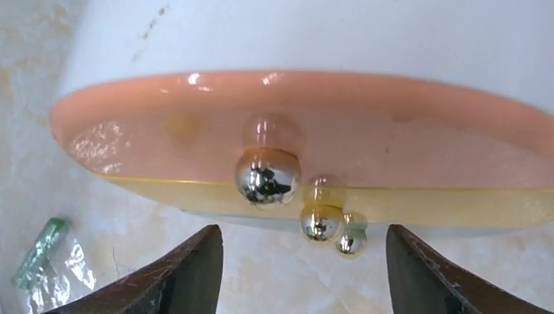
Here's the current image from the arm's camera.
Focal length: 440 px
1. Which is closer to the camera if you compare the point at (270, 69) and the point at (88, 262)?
That would be the point at (270, 69).
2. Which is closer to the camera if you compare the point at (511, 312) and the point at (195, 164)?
That would be the point at (511, 312).
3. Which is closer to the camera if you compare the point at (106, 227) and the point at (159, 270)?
That would be the point at (159, 270).
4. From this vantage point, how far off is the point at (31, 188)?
It's roughly 18.5 inches from the lens.
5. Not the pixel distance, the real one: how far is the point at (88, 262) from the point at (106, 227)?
About 1.4 inches, straight-line.
